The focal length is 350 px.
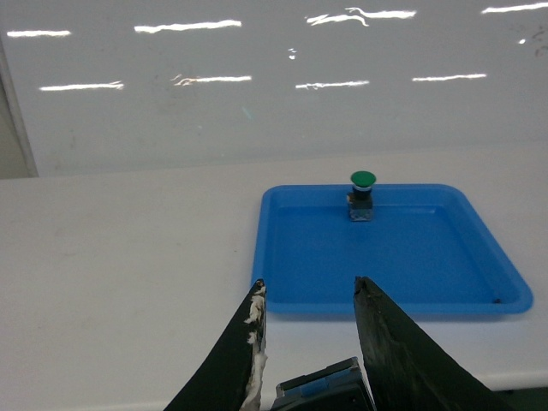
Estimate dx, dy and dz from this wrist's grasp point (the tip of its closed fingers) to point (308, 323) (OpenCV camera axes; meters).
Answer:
(0.022, 0.104, 0.311)

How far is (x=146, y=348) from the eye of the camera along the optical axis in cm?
39.8

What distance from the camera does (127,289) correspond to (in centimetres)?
46.7

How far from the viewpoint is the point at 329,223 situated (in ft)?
1.81

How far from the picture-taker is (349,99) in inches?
28.11

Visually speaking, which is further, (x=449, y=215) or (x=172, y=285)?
(x=449, y=215)

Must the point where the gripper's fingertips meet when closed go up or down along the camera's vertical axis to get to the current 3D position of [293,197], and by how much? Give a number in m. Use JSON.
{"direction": "up", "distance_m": 0.055}

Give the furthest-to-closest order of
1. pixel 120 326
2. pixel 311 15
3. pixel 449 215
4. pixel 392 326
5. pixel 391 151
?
pixel 391 151, pixel 311 15, pixel 449 215, pixel 120 326, pixel 392 326

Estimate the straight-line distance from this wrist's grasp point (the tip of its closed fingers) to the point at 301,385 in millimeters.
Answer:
27

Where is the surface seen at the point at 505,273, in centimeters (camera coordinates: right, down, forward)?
(27.4, 7.0, 42.5)

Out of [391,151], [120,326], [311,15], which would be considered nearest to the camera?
[120,326]

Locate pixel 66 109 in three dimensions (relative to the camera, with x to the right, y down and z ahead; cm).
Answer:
(-43.2, -21.6, 69.0)

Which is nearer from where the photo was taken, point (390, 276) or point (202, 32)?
point (390, 276)

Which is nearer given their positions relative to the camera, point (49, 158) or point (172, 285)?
point (172, 285)

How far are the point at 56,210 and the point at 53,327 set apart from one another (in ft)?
0.90

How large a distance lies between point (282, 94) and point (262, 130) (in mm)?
84

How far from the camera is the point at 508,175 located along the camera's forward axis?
654 millimetres

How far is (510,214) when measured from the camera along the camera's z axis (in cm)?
55.7

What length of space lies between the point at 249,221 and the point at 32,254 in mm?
334

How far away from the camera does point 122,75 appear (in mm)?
673

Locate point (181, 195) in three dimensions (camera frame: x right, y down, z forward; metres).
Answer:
(-0.185, -0.039, 0.640)

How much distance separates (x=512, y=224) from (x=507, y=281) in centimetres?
16.0

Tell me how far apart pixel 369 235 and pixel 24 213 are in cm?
59.9

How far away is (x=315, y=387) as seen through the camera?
9.9cm

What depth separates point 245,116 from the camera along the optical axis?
71.6 cm

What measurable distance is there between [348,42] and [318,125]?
6.62 inches

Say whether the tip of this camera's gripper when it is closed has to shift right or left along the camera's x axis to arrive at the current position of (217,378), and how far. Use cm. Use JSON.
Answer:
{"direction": "left", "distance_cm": 2.1}
